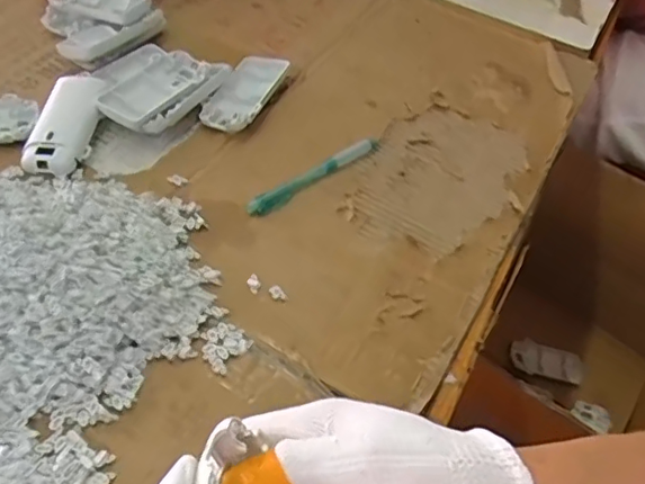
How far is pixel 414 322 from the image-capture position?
0.42 metres

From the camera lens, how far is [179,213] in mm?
454

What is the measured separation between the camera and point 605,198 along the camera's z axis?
29.37 inches

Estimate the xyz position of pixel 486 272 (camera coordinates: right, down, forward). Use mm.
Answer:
(119, 22, 457)

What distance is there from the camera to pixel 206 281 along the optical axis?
42.0 cm

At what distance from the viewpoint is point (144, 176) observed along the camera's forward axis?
18.93 inches

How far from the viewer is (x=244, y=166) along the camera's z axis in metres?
0.49

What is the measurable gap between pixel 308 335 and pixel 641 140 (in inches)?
22.13

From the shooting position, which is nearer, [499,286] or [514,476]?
[514,476]

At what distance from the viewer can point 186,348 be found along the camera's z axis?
391mm

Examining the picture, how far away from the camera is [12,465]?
339mm

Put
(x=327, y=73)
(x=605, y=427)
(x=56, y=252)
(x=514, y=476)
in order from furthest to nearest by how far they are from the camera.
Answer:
(x=605, y=427), (x=327, y=73), (x=56, y=252), (x=514, y=476)

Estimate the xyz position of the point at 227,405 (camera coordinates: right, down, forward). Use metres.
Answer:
(-0.057, 0.098, 0.378)

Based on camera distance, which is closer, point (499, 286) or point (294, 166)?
point (499, 286)

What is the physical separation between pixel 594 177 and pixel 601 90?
104mm

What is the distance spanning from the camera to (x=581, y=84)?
1.946 feet

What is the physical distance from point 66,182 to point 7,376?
15.7cm

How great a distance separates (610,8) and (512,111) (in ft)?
0.67

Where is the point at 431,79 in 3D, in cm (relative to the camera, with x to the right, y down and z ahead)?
(10.0, -14.9, 57.8)

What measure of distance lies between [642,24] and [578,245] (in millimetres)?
275

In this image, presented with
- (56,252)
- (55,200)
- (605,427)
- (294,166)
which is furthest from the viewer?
(605,427)

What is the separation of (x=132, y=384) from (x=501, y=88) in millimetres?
417
